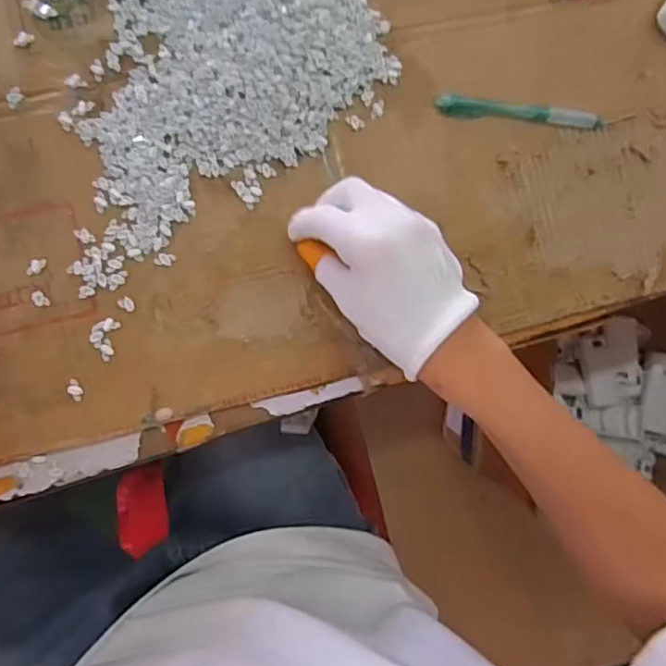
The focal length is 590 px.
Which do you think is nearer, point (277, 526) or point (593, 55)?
point (593, 55)

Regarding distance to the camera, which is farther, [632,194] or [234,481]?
[234,481]

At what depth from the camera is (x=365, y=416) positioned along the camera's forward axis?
0.820 m

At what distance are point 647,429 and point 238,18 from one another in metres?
0.735

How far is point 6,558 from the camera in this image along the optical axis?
473 millimetres

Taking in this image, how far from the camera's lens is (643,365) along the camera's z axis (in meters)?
0.852

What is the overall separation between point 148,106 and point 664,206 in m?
0.389

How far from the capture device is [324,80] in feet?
1.297

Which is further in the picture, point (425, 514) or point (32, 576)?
point (425, 514)

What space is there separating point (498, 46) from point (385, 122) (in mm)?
109

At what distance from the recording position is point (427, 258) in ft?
1.140

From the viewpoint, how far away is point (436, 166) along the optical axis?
1.426 ft

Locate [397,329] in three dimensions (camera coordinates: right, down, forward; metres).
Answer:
(0.035, -0.003, 0.352)

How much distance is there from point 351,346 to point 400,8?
25.0cm

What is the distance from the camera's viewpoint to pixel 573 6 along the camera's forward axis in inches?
18.18

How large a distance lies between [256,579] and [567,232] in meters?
0.359

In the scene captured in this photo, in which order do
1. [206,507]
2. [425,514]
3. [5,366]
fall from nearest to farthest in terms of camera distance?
[5,366] < [206,507] < [425,514]

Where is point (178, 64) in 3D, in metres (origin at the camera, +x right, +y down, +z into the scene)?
(-0.105, -0.184, 0.380)

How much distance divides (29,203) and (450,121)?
303 millimetres

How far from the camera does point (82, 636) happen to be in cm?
46.8

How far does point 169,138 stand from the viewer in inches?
15.04

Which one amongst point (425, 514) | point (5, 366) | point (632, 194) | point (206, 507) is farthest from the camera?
point (425, 514)

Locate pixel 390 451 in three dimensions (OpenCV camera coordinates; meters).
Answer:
(0.070, 0.152, 0.806)
